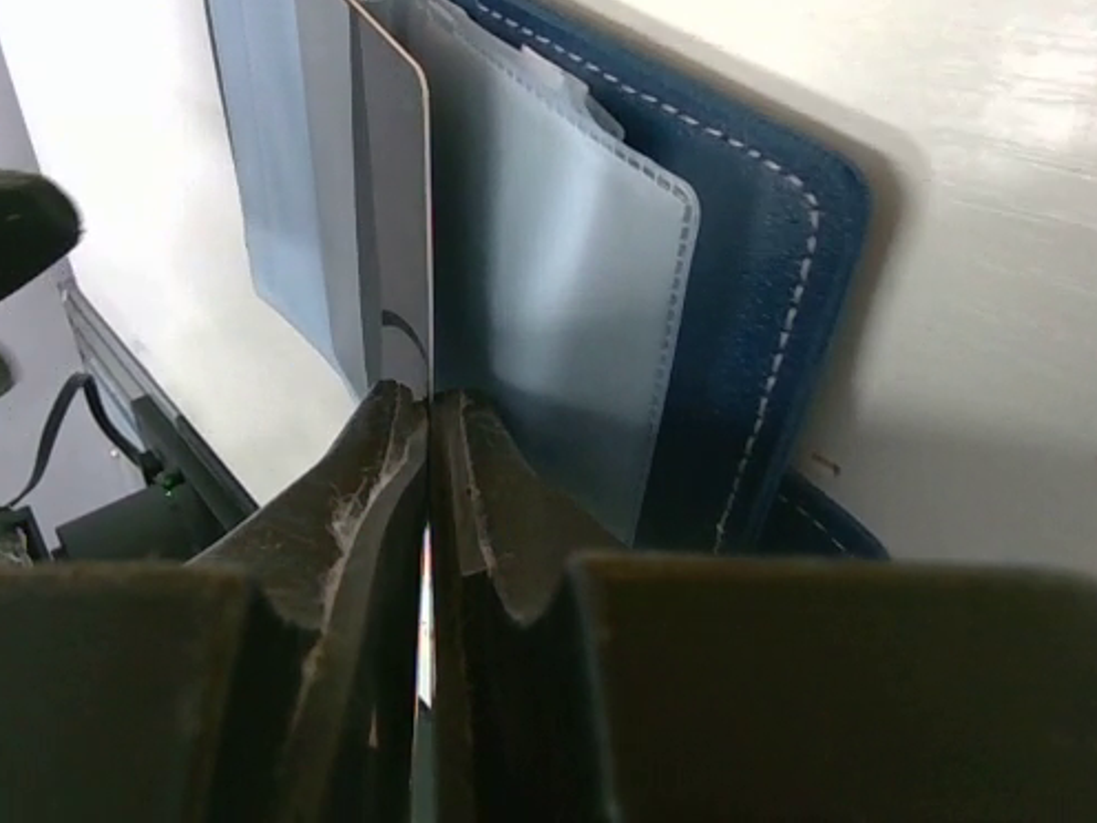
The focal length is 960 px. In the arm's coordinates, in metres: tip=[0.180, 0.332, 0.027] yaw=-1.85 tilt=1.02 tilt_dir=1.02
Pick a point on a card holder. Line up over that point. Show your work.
Card holder: pixel (717, 193)
Going straight down, the gripper lands at: (524, 363)
Gap right in the picture ≈ 0.035 m
Gap up in the picture ≈ 0.052 m
Picture right, in the arm's axes = (cos(yaw), sin(yaw)) = (cos(-1.85), sin(-1.85)) = (-0.276, -0.961)
Picture up, in the arm's axes = (-sin(yaw), cos(yaw)) = (0.961, -0.276)
Move = gap right × picture right + gap up × picture up = 0.035 × (-0.276, -0.961) + 0.052 × (0.961, -0.276) = (0.040, -0.048) m
Target = tip + move = (0.180, 0.332) + (0.040, -0.048) = (0.220, 0.284) m
Length of the move = √(0.040² + (-0.048)²) = 0.062 m
Lined up before the move (within 0.02 m)? 0.062 ≥ 0.02, so no
